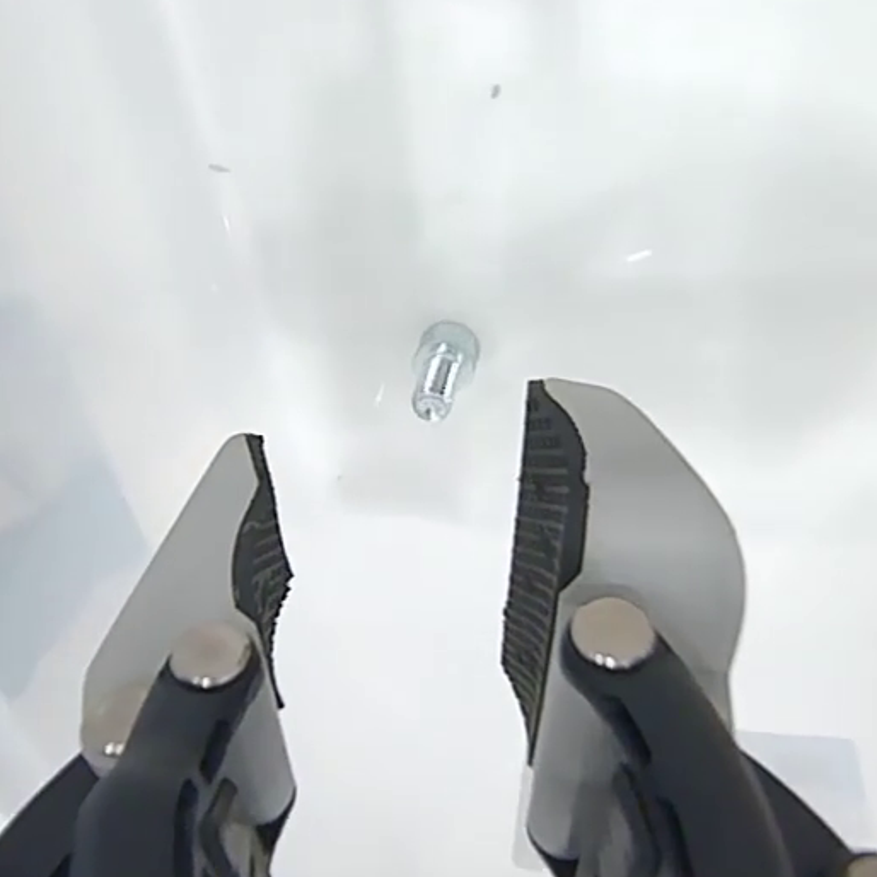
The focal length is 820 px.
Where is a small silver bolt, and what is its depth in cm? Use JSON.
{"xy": [442, 374], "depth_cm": 16.1}
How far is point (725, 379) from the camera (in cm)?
16.4
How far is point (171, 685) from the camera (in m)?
0.085
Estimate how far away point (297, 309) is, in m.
0.167
